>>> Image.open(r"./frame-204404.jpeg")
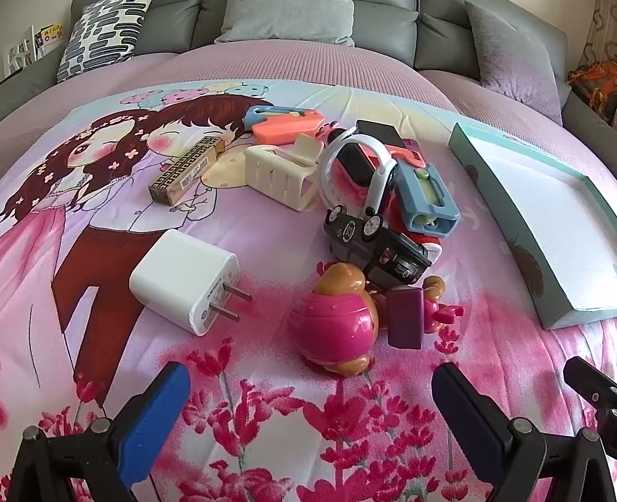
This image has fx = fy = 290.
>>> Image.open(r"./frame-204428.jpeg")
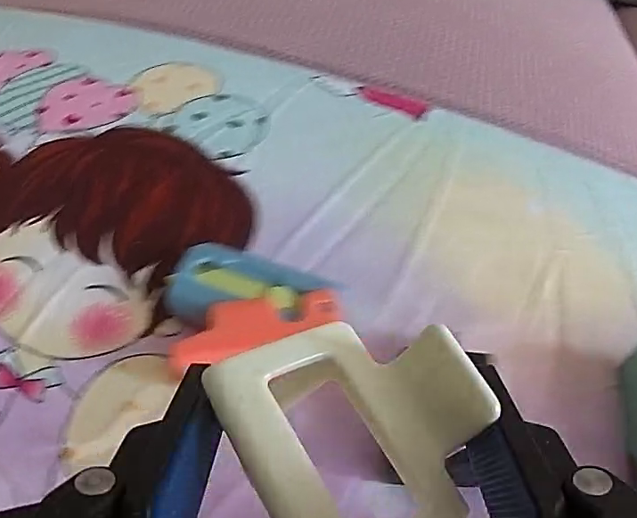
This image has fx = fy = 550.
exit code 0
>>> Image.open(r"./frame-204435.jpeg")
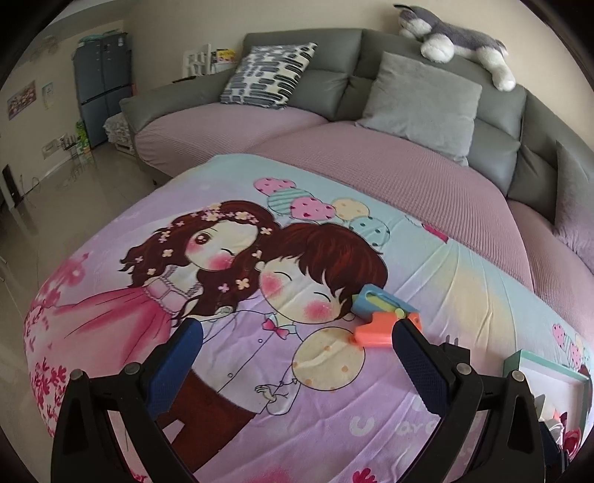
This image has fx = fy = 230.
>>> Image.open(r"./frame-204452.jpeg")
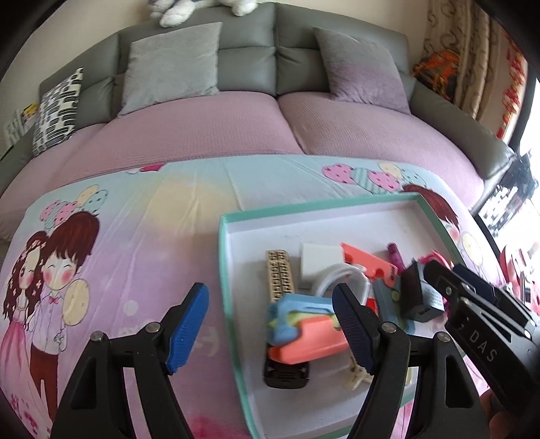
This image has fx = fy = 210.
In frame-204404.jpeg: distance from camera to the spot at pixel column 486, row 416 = 2.5 in.
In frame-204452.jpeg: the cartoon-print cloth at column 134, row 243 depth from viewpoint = 8.7 in.
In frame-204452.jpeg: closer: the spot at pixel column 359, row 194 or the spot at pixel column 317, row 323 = The spot at pixel column 317, row 323.
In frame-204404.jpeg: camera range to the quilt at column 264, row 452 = 3.7 in.
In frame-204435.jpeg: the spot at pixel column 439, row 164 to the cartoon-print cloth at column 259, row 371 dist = 25.3 in.
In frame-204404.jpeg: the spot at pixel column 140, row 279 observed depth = 4.7 in.
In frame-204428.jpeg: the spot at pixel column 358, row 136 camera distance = 12.7 in.
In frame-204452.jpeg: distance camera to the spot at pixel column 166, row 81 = 20.6 in.
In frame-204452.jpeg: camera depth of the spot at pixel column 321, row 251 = 7.5 in.
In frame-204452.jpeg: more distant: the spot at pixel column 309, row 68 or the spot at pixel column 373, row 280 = The spot at pixel column 309, row 68.
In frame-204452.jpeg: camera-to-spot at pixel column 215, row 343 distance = 6.5 in.
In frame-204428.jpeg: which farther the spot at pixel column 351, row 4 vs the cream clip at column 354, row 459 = The spot at pixel column 351, row 4.
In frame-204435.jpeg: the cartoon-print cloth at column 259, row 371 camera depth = 7.0 in.
